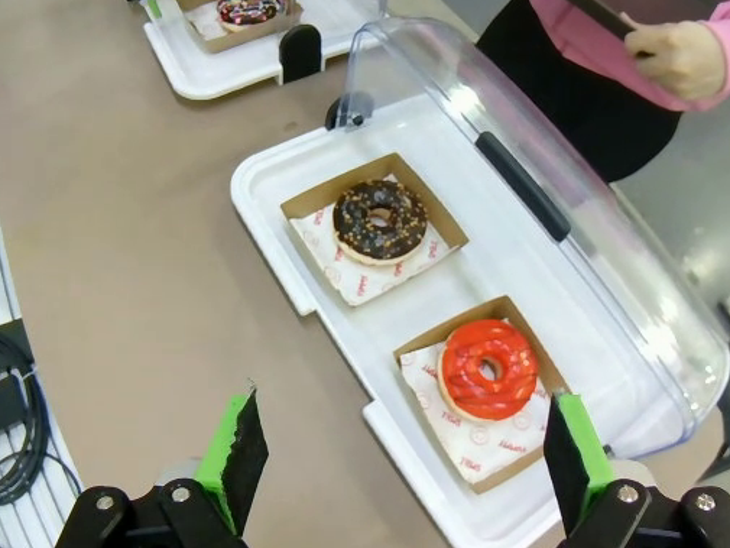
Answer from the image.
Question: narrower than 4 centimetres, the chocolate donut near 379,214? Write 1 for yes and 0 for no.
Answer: 0

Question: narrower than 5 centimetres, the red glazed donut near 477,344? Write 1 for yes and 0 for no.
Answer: 0

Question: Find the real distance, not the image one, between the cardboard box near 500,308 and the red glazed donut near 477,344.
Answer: ~5.1 centimetres

